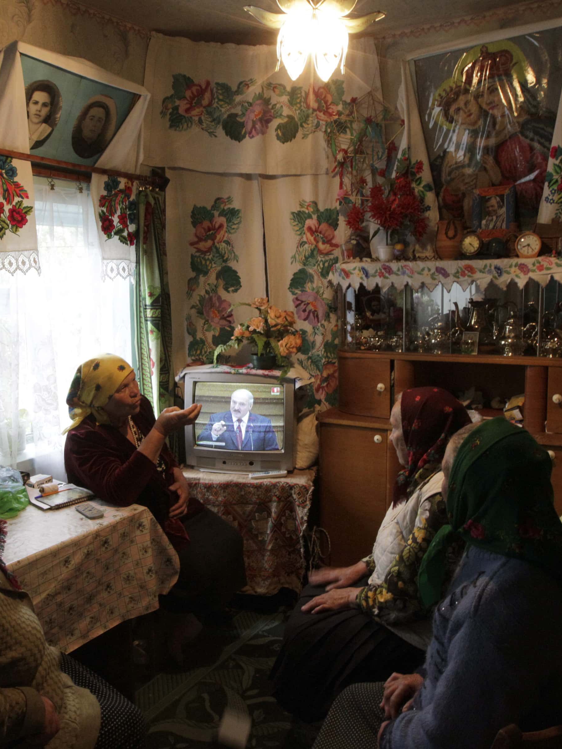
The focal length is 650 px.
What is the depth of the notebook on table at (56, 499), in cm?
230.1
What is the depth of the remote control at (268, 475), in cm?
300.2
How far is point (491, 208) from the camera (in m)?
2.934
